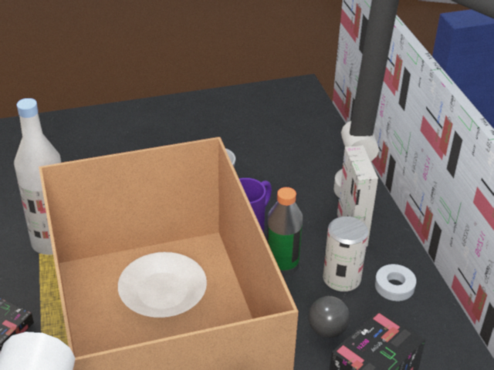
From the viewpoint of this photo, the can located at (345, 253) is 1.37 m away.
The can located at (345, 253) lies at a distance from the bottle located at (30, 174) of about 0.53 m.
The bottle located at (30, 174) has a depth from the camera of 1.37 m.
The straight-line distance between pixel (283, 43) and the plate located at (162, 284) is 2.22 m.
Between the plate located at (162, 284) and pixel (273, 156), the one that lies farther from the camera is pixel (273, 156).
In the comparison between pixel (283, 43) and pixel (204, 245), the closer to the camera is pixel (204, 245).
